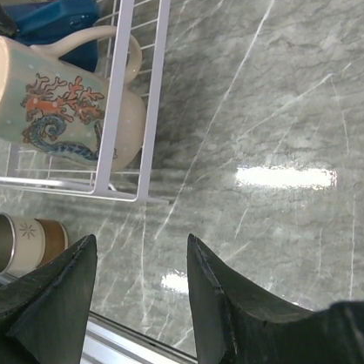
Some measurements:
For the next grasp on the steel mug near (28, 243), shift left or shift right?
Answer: Left
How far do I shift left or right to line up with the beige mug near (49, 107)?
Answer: Left by 74 mm
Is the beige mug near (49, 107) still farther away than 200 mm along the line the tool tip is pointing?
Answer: No
